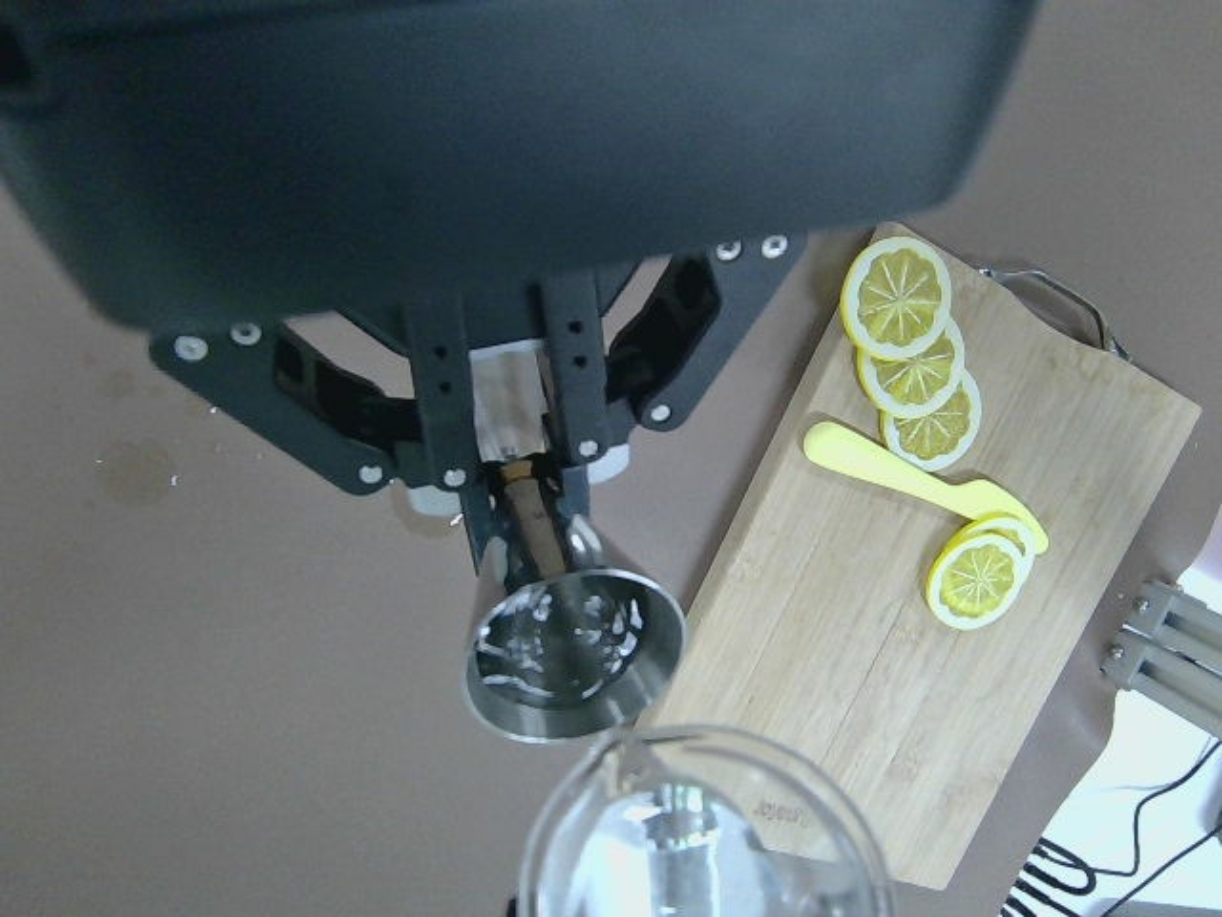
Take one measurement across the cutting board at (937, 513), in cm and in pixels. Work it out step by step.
Real span ≈ 26.5 cm
Edges: (807, 755), (1040, 322)
Apparent span = √((1040 - 807)² + (755 - 322)²) = 492 px
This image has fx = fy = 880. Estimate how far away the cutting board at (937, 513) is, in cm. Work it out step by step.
Depth = focal length × real span / apparent span = 880 × 26.5 / 492 = 47.4 cm
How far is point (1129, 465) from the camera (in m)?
0.505
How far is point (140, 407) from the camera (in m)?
0.368
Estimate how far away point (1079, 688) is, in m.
0.550
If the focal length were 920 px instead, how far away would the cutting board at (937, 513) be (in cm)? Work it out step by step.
Depth = focal length × real span / apparent span = 920 × 26.5 / 492 = 49.6 cm
